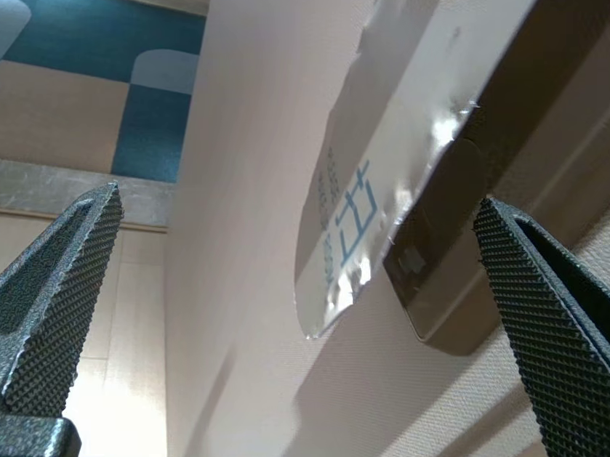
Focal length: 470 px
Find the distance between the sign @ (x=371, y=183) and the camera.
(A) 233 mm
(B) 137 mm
B
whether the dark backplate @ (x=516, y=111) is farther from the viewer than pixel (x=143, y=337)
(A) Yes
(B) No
B
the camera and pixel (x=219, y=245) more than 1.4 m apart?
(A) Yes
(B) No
B
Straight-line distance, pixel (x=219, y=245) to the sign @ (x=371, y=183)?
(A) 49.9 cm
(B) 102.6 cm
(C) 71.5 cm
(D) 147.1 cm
A
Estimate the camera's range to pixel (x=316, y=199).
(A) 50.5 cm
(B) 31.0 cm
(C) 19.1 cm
C
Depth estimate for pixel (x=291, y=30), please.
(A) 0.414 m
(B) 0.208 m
A
